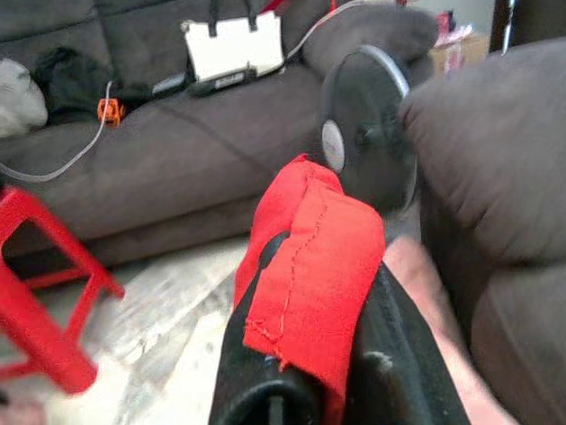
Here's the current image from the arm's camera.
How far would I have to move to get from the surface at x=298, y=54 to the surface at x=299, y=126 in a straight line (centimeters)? Approx. 47.6 centimeters.
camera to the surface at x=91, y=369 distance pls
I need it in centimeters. Approx. 89.0 centimeters.
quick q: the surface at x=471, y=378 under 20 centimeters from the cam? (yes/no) No.
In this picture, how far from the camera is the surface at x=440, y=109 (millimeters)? Approx. 417 millimeters.
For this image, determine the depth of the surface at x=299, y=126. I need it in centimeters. Approx. 89.0 centimeters.
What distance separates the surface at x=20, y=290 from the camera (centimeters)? Approx. 78.1 centimeters.
